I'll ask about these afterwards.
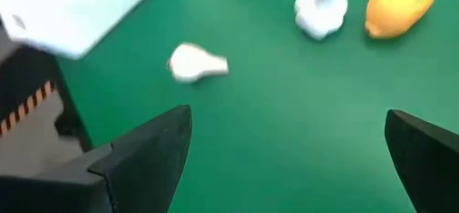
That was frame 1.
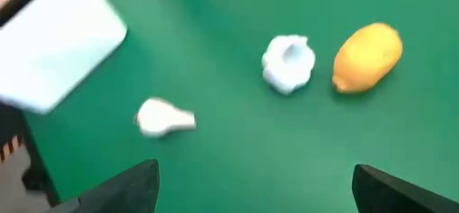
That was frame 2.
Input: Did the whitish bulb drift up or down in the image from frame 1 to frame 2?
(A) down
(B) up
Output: A
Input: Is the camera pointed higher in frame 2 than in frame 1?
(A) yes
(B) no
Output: A
